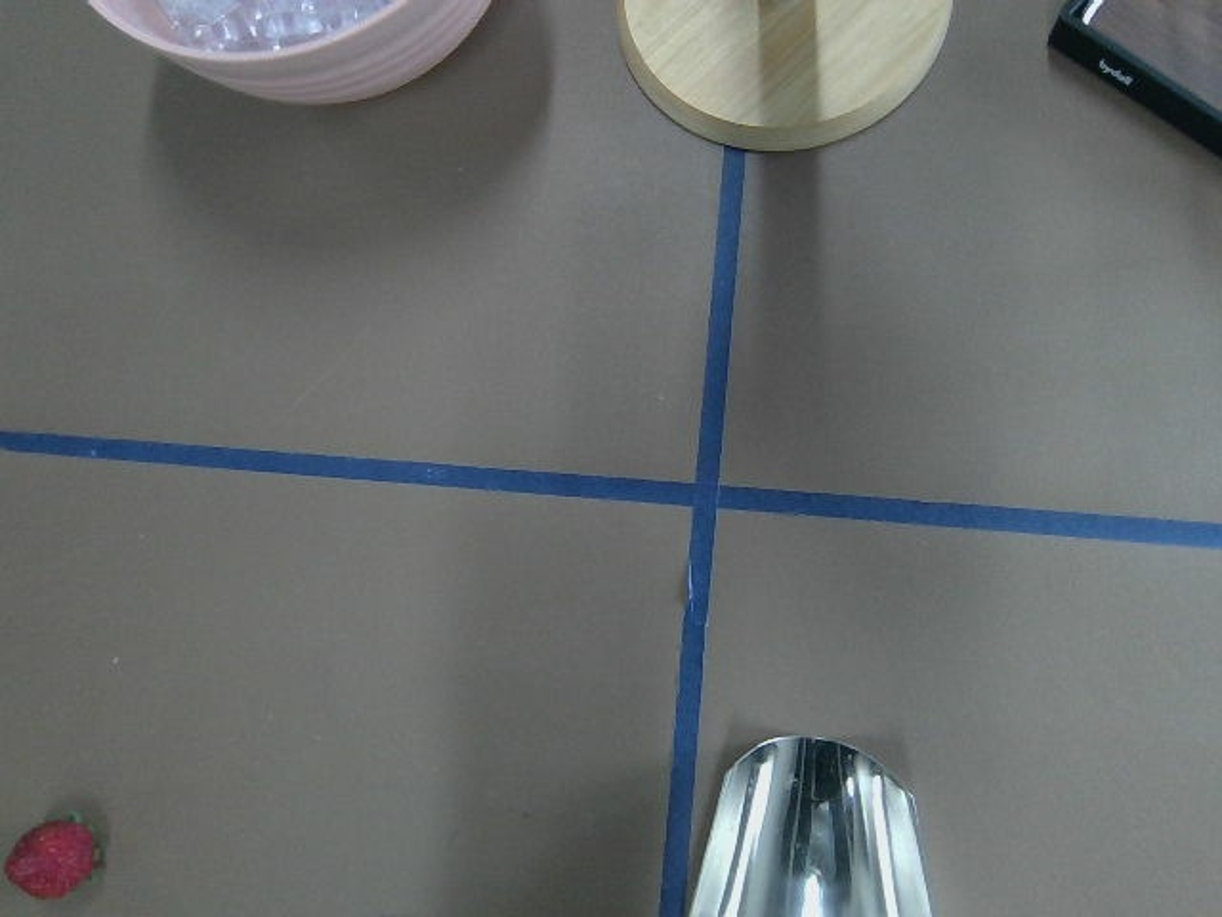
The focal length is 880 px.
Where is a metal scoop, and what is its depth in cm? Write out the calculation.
Location: (812, 839)
Endpoints: (713, 827), (915, 827)
Apparent size = 915 - 713 = 202 px
Actual size ≈ 7.6 cm
Depth = focal length * actual size / apparent size = 880 * 7.6 / 202 = 33.1 cm
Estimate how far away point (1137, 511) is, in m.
0.356
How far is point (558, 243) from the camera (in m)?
0.404
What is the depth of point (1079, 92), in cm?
38.4
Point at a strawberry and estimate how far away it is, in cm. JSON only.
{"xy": [58, 854], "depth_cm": 36.8}
